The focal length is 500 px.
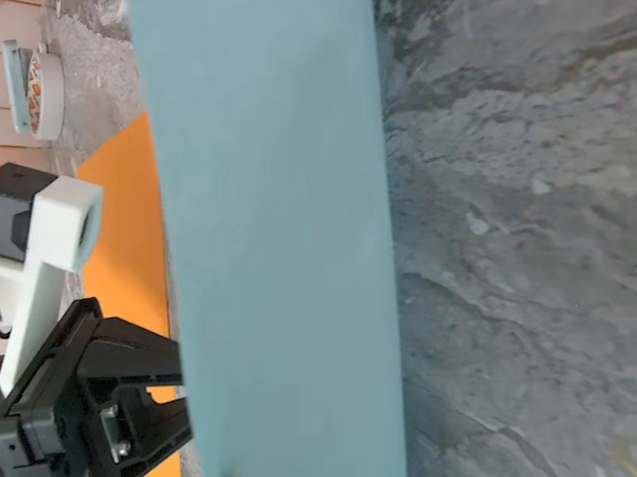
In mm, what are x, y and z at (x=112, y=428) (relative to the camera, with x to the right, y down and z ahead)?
(-94, 80, 213)

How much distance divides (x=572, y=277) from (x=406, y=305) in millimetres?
52

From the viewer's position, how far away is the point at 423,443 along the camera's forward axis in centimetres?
17.4

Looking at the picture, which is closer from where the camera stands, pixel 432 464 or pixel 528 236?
pixel 528 236

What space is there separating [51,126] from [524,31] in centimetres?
52.6

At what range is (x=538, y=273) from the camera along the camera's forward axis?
0.144 meters

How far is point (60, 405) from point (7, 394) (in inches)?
1.29

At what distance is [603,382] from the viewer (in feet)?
0.440

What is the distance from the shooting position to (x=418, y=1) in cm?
16.6

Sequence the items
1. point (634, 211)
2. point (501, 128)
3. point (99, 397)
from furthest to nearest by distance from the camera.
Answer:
1. point (99, 397)
2. point (501, 128)
3. point (634, 211)

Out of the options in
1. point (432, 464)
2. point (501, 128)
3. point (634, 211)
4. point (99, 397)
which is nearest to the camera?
point (634, 211)

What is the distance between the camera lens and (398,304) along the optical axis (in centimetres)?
17.8

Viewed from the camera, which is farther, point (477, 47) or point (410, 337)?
point (410, 337)

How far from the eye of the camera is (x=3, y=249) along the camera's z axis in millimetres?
186

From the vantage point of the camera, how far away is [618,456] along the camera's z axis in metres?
0.133

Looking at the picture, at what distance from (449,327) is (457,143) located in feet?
0.173

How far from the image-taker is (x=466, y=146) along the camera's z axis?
0.515ft

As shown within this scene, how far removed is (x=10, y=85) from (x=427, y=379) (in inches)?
23.98

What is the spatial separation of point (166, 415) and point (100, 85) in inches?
11.80

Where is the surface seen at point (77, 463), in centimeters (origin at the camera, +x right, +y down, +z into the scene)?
(-10.5, 9.1, 20.3)

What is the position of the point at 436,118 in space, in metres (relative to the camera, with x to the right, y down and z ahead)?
(0.035, -0.035, 0.164)

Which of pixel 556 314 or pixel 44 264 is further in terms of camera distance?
pixel 44 264

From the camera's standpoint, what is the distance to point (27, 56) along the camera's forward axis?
552 mm
